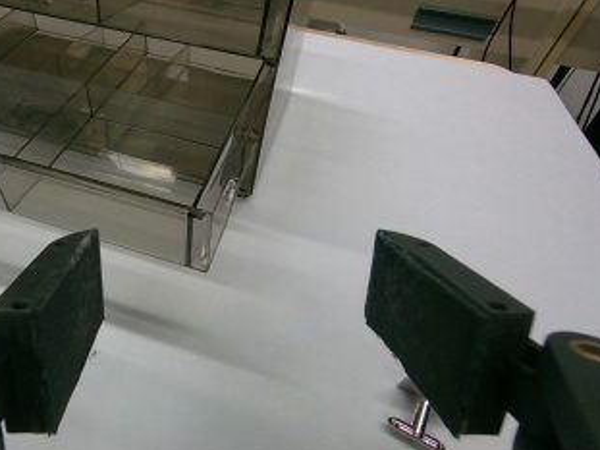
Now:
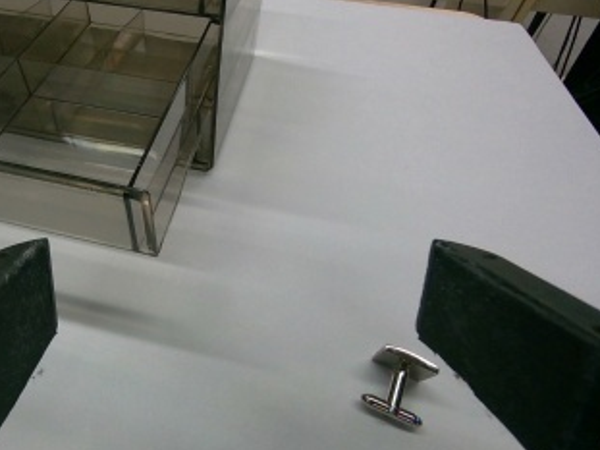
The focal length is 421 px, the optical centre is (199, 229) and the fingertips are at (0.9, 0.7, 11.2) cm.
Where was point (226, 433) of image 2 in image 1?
[259, 442]
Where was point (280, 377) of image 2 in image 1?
[311, 395]
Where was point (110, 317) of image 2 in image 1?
[155, 326]
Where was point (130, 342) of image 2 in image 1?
[172, 351]
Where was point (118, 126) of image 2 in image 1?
[168, 150]
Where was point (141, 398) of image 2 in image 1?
[181, 403]
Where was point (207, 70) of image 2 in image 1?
[254, 105]
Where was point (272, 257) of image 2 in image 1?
[307, 283]
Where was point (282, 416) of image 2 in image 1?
[312, 431]
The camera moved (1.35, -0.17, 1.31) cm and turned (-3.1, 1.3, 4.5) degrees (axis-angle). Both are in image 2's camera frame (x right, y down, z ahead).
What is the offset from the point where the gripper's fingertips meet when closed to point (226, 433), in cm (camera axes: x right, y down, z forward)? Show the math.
In image 1: (259, 442)
Lens distortion: small
Without the rotation = (259, 442) rotated by (3.1, -1.3, -4.5) degrees = (263, 409)
Parallax in x = 263 − 226 = 37 px
Pixels from centre = 263 − 199 = 64 px
Depth = (focal length × move right − pixels from centre × move ahead) ÷ parallax = (421 × 1.35 − 64 × 1.31) ÷ 37 = (568.35 − 83.84) ÷ 37 = 484.51 ÷ 37 = 13.1 cm
Right of the camera = (x − centre x) × depth ÷ focal length = (226 − 199) × 13.1 ÷ 421 = 0.8 cm
Down from the camera = (y − centre y) × depth ÷ focal length = (433 − 229) × 13.1 ÷ 421 = 6.3 cm
From the fingertips = (right, down, depth) − fingertips = (0.8, 6.3, 13.1) − (0.9, 0.7, 11.2) = (-0.1, 5.6, 1.9) cm
Between the fingers? no
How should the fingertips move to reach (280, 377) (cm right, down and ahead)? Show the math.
In image 1: (311, 395)
Lens distortion: small
Without the rotation = (311, 395) rotated by (3.1, -1.3, -4.5) degrees = (310, 360)
Parallax in x = 310 − 280 = 30 px
Pixels from centre = 310 − 199 = 111 px
Depth = (focal length × move right − pixels from centre × move ahead) ÷ parallax = (421 × 1.35 − 111 × 1.31) ÷ 30 = (568.35 − 145.41) ÷ 30 = 422.94 ÷ 30 = 14.1 cm
Right of the camera = (x − centre x) × depth ÷ focal length = (280 − 199) × 14.1 ÷ 421 = 2.7 cm
Down from the camera = (y − centre y) × depth ÷ focal length = (377 − 229) × 14.1 ÷ 421 = 5.0 cm
From the fingertips = (right, down, depth) − fingertips = (2.7, 5.0, 14.1) − (0.9, 0.7, 11.2) = (1.8, 4.3, 2.9) cm
Between the fingers? no
